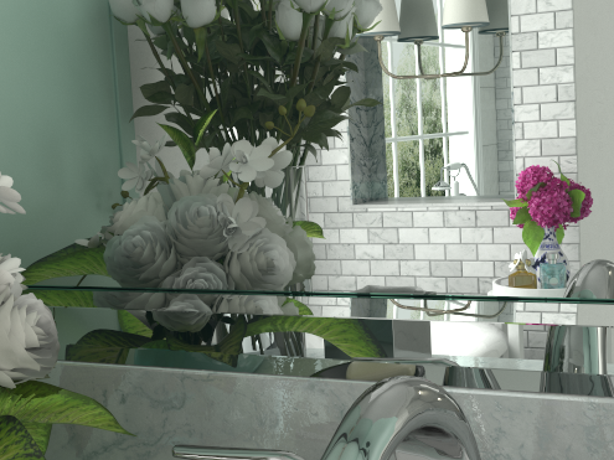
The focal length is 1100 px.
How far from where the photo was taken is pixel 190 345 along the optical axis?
3.45 feet

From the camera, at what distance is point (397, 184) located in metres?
0.95

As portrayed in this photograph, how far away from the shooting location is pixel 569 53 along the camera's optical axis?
873 mm

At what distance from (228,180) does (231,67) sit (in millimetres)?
104

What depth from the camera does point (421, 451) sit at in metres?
0.73

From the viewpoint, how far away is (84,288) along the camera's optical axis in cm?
112

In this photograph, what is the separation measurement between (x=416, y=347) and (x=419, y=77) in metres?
0.23

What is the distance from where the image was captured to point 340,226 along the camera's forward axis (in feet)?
3.21

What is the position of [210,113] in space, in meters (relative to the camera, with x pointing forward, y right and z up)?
(1.03, -0.09, 0.11)

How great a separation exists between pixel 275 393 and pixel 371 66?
1.02 ft

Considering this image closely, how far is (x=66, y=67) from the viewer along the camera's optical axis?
1101mm

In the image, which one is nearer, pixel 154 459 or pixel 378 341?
pixel 378 341

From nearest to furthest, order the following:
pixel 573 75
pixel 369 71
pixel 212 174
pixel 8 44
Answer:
pixel 573 75, pixel 369 71, pixel 212 174, pixel 8 44

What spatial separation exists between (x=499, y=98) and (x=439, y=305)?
0.18 meters

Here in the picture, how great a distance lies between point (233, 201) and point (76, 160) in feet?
0.62

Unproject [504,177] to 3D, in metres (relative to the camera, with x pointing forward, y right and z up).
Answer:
(0.91, 0.16, 0.04)

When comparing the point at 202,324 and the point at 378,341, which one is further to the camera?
the point at 202,324

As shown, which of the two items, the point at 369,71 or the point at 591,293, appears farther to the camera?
the point at 369,71

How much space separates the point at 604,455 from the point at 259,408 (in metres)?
0.31

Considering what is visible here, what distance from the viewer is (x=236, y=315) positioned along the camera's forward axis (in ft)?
3.36

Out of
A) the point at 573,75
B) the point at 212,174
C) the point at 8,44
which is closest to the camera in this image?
the point at 573,75

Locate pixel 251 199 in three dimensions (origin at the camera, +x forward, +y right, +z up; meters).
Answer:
(1.02, -0.05, 0.03)

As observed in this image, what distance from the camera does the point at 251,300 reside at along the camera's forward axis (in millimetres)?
1016
